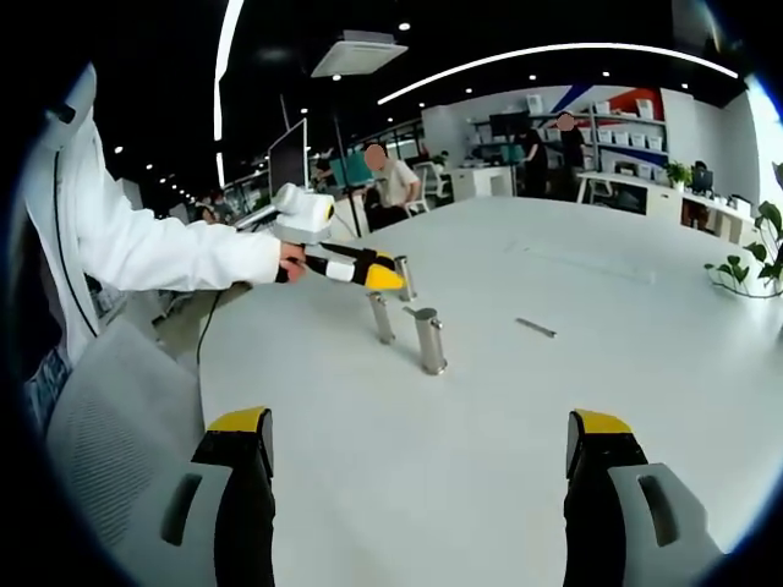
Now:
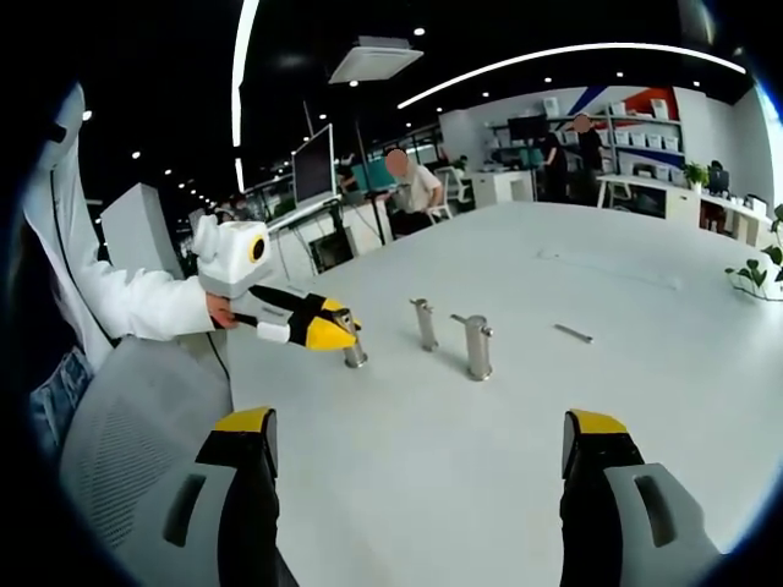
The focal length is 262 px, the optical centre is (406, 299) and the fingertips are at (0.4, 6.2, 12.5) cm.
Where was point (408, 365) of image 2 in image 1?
[366, 358]
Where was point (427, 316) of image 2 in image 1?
[382, 308]
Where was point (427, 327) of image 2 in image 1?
[383, 319]
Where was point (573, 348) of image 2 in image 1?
[537, 343]
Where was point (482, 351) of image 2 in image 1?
[434, 344]
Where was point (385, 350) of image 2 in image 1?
[346, 343]
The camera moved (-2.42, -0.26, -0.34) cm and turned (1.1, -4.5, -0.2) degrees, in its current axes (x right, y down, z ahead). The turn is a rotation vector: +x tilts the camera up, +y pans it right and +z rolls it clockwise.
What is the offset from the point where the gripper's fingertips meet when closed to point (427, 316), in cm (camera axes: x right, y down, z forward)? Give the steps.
Match in image 1: (382, 308)
Lens distortion: small
With the camera's turn undone = (382, 308) rotated by (-1.1, 4.5, 0.2) degrees = (403, 313)
Parallax in x = 403 - 427 = -24 px
Pixels from centre = 403 - 406 = -3 px
Depth = (focal length × move right - pixels from centre × move ahead) / parallax = (262 × (-2.42) - (-3) × (-0.34)) / (-24) = (-634.04 - 1.02) / (-24) = -635.06 / (-24) = 26.5 cm
Right of the camera = (x - centre x) × depth / focal length = (427 - 406) × 26.5 / 262 = 2.1 cm
Down from the camera = (y - centre y) × depth / focal length = (316 - 299) × 26.5 / 262 = 1.7 cm
Offset = (right, down, depth) - fingertips = (2.1, 1.7, 26.5) - (0.4, 6.2, 12.5) = (1.7, -4.5, 14.0) cm
Between the fingers? no
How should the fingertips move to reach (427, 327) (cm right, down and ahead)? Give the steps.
Match in image 1: (383, 319)
Lens distortion: small
With the camera's turn undone = (383, 319) rotated by (-1.1, 4.5, 0.2) degrees = (404, 324)
Parallax in x = 404 - 427 = -23 px
Pixels from centre = 404 - 406 = -2 px
Depth = (focal length × move right - pixels from centre × move ahead) / parallax = (262 × (-2.42) - (-2) × (-0.34)) / (-23) = (-634.04 - 0.68) / (-23) = -634.72 / (-23) = 27.6 cm
Right of the camera = (x - centre x) × depth / focal length = (427 - 406) × 27.6 / 262 = 2.2 cm
Down from the camera = (y - centre y) × depth / focal length = (327 - 299) × 27.6 / 262 = 2.9 cm
Offset = (right, down, depth) - fingertips = (2.2, 2.9, 27.6) - (0.4, 6.2, 12.5) = (1.8, -3.3, 15.1) cm
Between the fingers? no
